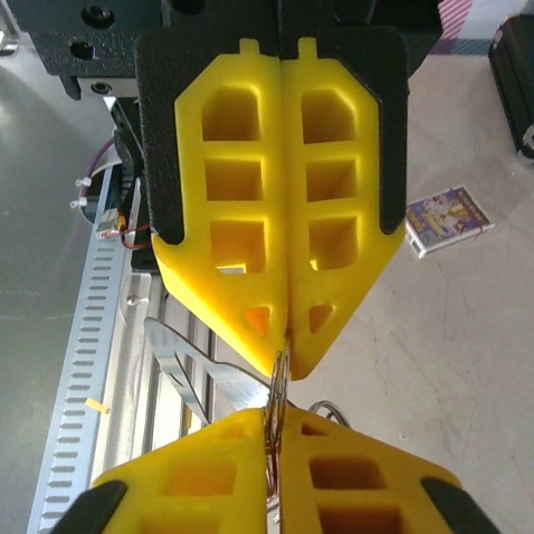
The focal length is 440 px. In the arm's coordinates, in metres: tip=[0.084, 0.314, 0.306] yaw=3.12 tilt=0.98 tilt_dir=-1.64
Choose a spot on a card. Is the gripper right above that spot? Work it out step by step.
Card: at (450, 219)
Where the gripper would land: (244, 499)
Offset right in the picture ≈ 0.210 m
Offset up in the picture ≈ 0.262 m
Picture right, in the arm's axes = (cos(yaw), sin(yaw)) = (cos(3.12), sin(3.12)) = (-1.000, 0.022)
Picture up, in the arm's axes = (-sin(yaw), cos(yaw)) = (-0.022, -1.000)
Move = offset right × picture right + offset up × picture up = 0.210 × (-1.000, 0.022) + 0.262 × (-0.022, -1.000) = (-0.216, -0.257) m
Goal = tip + move = (0.084, 0.314) + (-0.216, -0.257) = (-0.132, 0.057) m
Distance to move = √((-0.216)² + (-0.257)²) = 0.336 m
Lined up (within 0.02 m)? 0.336 ≥ 0.02, so no
